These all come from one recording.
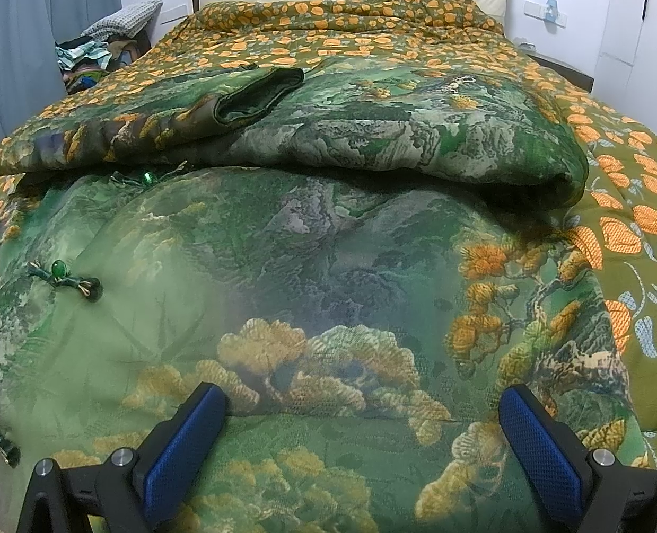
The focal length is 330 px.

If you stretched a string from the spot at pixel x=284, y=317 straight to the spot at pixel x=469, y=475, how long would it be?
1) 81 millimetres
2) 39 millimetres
1
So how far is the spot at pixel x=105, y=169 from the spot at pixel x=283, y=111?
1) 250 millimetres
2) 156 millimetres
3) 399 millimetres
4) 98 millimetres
2
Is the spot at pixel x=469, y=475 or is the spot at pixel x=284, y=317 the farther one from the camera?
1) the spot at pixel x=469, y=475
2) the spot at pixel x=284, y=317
2
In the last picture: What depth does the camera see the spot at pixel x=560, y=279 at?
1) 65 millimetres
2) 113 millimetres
2
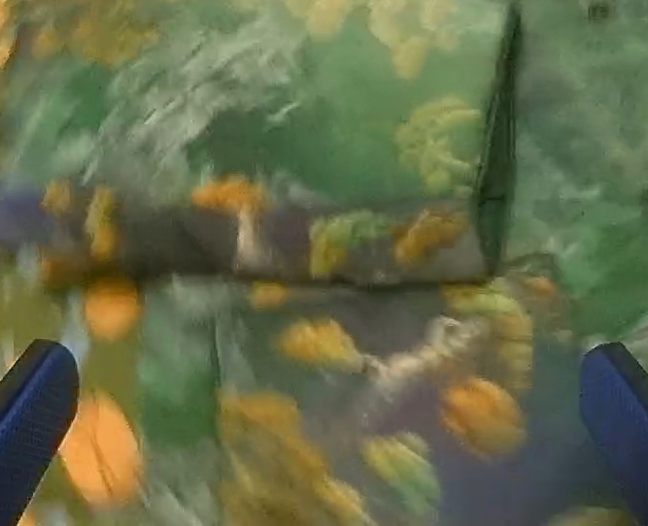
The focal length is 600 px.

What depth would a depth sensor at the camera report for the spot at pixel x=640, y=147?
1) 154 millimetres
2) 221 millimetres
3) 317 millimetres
2
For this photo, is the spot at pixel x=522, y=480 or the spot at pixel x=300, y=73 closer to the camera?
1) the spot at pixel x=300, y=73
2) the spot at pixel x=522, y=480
2
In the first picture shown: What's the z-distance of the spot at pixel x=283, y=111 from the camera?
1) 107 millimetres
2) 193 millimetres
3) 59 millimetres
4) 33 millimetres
2
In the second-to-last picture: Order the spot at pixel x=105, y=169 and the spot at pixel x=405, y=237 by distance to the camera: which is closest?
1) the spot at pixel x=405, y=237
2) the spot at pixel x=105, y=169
1
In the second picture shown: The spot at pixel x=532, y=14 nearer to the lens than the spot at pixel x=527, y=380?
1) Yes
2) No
2
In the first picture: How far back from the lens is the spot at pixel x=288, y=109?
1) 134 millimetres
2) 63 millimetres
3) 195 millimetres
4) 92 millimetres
3
